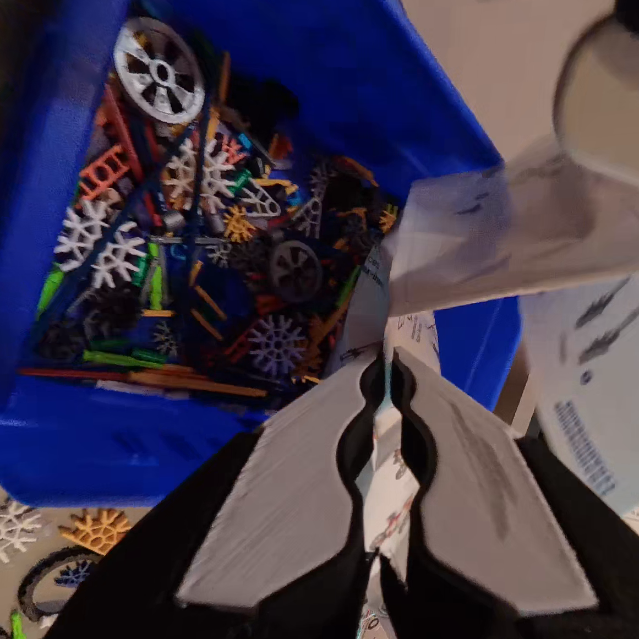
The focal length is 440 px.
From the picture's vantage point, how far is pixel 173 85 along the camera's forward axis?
0.238 metres

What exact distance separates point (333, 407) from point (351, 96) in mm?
200

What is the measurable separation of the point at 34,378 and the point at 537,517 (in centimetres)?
22.7

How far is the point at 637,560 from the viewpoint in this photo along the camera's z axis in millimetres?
57

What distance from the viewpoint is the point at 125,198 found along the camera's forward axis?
23.5cm

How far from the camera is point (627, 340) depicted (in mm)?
146

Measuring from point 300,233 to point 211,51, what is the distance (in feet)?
0.318

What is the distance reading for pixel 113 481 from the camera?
0.171m

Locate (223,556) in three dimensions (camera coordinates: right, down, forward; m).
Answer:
(-0.015, 0.038, 0.067)

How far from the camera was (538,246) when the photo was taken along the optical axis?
4.65 inches

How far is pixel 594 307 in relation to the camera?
16.1 cm

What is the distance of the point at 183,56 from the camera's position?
240 mm

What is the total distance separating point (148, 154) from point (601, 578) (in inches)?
9.69

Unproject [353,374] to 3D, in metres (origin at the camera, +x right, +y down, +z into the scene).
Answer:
(0.010, 0.015, 0.115)

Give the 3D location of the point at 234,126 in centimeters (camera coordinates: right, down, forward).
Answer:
(-4.0, -9.6, 26.7)

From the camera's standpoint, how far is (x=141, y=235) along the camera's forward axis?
244 millimetres
